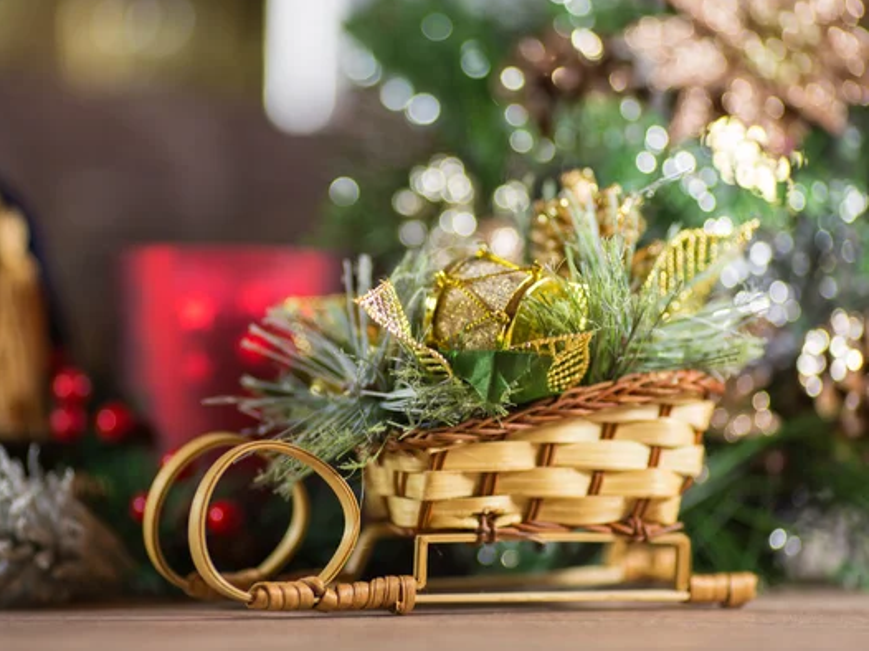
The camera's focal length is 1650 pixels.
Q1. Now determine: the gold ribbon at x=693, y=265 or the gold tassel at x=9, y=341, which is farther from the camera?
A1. The gold tassel

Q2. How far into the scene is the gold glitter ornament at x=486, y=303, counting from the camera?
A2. Approx. 0.508 m

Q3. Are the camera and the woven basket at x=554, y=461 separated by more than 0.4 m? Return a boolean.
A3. True

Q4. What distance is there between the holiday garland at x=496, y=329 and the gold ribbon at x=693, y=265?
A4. Approx. 0.073 m

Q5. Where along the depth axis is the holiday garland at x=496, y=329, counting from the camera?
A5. Approx. 0.508 m

